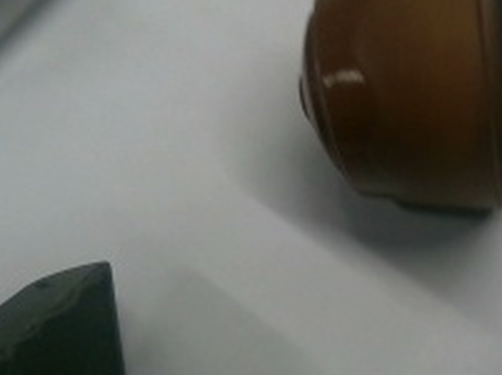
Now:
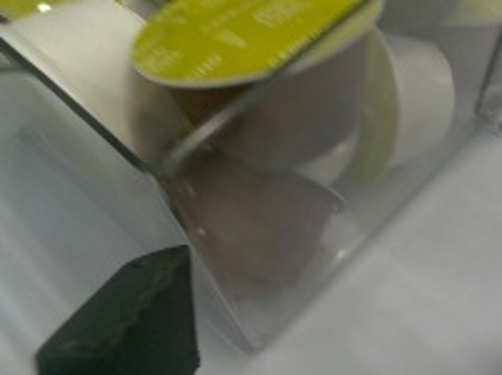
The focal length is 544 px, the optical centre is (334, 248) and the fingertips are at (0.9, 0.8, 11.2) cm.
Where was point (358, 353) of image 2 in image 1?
[102, 86]
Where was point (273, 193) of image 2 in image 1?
out of view
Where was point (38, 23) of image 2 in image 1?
out of view
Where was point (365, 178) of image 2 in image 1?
out of view
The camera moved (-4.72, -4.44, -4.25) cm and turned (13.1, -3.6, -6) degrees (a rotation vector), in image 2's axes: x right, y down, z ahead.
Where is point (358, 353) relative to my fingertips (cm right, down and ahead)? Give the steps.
In image 1: (102, 86)
Lens distortion: small
Corrected for the turn = (102, 86) rotated by (-13.1, 3.6, 6) degrees = (161, 197)
Parallax in x = 161 - 358 = -197 px
Pixels from centre = 161 - 334 = -173 px
Depth = (focal length * move right - pixels from centre * move ahead) / parallax = (544 * (-4.72) - (-173) * (-4.25)) / (-197) = (-2567.68 - 735.25) / (-197) = -3302.93 / (-197) = 16.8 cm
Right of the camera = (x - centre x) * depth / focal length = (358 - 334) * 16.8 / 544 = 0.7 cm
Down from the camera = (y - centre y) * depth / focal length = (353 - 248) * 16.8 / 544 = 3.2 cm
From the fingertips = (right, down, depth) - fingertips = (0.7, 3.2, 16.8) - (0.9, 0.8, 11.2) = (-0.2, 2.4, 5.6) cm
Between the fingers? no
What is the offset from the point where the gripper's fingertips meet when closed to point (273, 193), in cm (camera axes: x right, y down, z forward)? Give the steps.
In image 1: out of view, so can't triangulate
Estimated depth ≈ 12.9 cm
Right of the camera = (x - centre x) * depth / focal length = (273 - 334) * 12.9 / 544 = -1.4 cm
Down from the camera = (y - centre y) * depth / focal length = (193 - 248) * 12.9 / 544 = -1.3 cm
From the fingertips = (right, down, depth) - fingertips = (-1.4, -1.3, 12.9) - (0.9, 0.8, 11.2) = (-2.3, -2.1, 1.7) cm
Between the fingers? no
